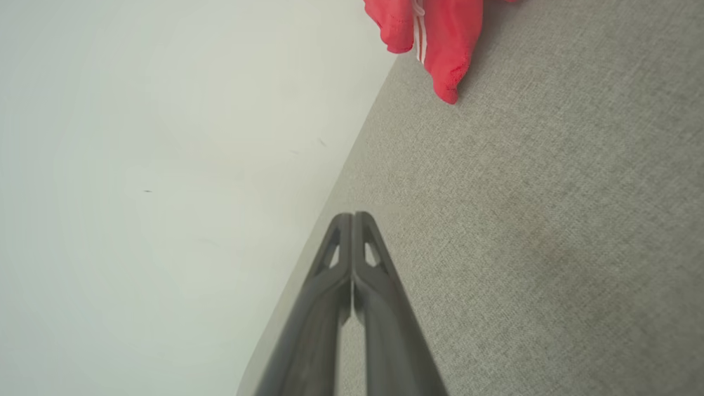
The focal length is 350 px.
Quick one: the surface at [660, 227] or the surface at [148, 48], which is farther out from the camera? the surface at [148, 48]
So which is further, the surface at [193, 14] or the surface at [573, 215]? the surface at [193, 14]
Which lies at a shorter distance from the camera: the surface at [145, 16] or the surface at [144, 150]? the surface at [145, 16]
